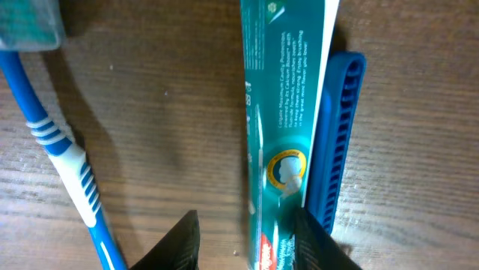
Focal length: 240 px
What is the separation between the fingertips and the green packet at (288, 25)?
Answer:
Around 7.2 centimeters.
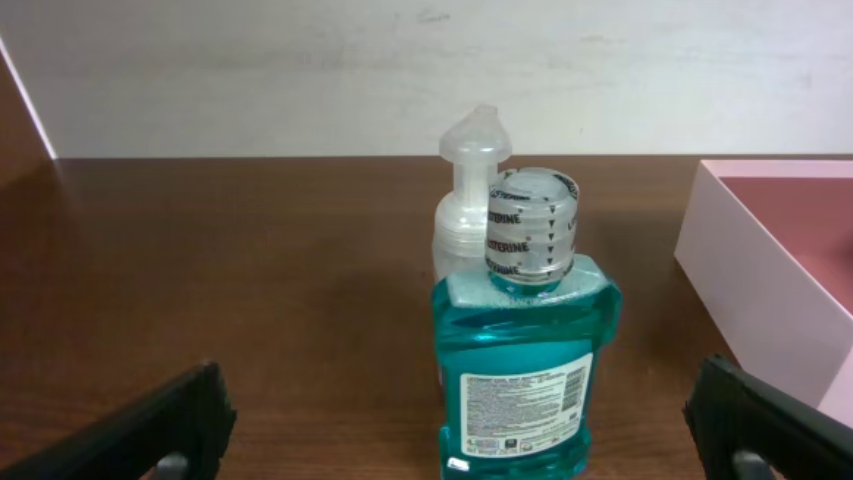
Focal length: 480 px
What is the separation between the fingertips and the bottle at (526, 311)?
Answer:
Around 8.3 centimeters.
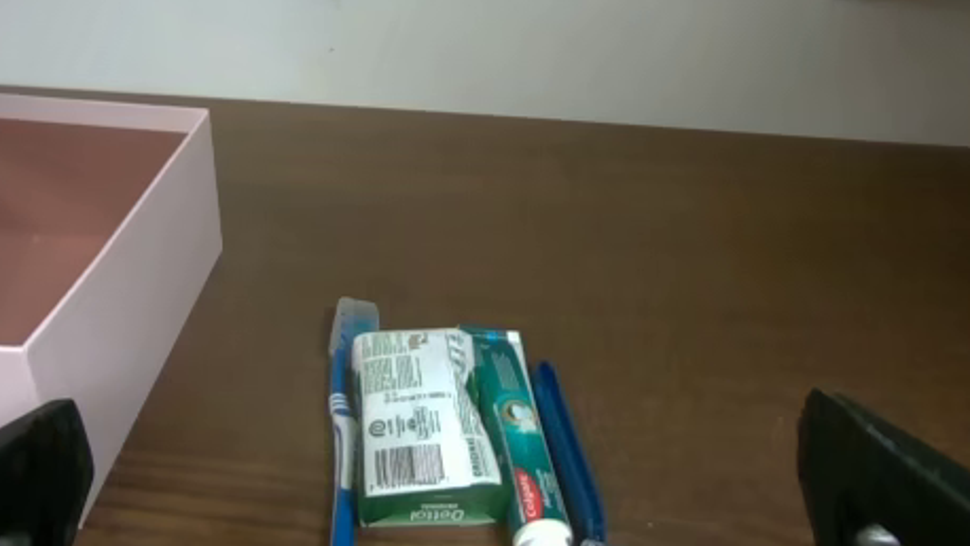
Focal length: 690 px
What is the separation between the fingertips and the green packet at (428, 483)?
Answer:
Around 17.3 centimeters.
